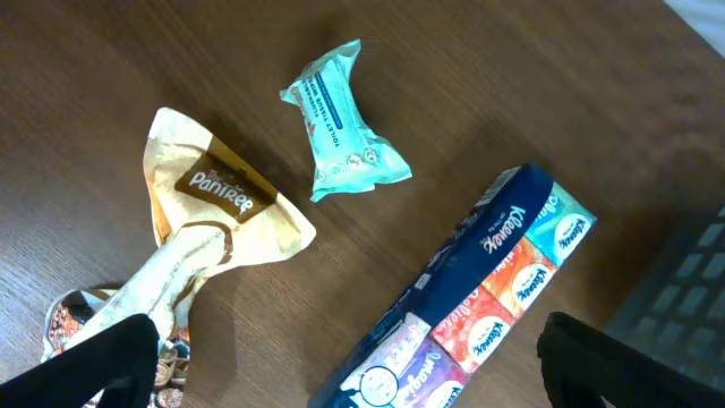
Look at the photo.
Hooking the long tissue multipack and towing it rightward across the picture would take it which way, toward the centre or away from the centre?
away from the centre
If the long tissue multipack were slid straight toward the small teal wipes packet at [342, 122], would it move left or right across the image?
left
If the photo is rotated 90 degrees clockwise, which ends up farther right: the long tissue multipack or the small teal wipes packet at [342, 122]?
the small teal wipes packet
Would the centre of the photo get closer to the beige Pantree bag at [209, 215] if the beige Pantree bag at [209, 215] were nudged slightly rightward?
yes
